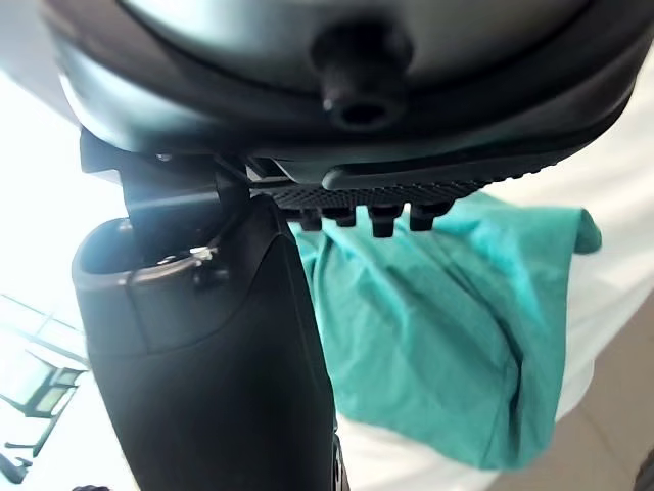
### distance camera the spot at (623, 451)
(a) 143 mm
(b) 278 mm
(a)

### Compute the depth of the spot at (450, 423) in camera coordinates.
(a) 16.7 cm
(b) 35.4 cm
(a)

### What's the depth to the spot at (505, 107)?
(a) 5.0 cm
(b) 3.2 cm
(a)

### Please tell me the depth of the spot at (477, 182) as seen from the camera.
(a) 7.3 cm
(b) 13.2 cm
(a)

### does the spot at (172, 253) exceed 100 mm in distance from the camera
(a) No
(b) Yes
(a)

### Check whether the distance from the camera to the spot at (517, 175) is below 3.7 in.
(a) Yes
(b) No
(a)

